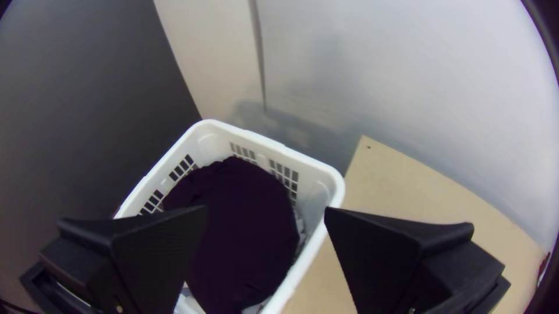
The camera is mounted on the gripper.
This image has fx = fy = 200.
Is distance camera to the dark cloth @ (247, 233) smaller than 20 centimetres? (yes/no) no
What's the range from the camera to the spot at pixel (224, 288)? approx. 32.5 centimetres
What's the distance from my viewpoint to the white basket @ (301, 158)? approx. 40.0 centimetres
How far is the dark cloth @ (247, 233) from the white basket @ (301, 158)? approx. 19.0 centimetres
